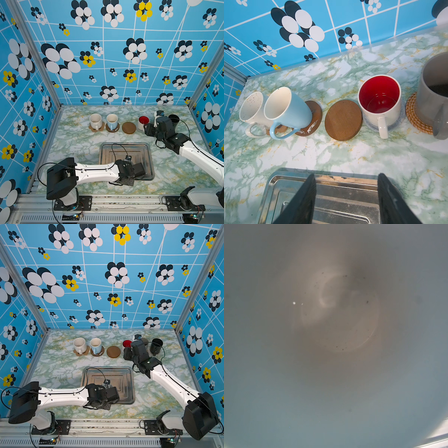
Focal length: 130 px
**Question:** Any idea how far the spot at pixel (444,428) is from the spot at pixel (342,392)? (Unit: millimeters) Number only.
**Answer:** 170

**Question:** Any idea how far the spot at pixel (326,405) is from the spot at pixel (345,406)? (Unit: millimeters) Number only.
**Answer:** 9

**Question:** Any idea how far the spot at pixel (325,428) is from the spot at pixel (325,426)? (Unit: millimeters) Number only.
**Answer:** 1

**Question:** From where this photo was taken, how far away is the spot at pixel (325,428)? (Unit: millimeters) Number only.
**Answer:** 60

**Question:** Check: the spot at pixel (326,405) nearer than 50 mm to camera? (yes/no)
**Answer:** no

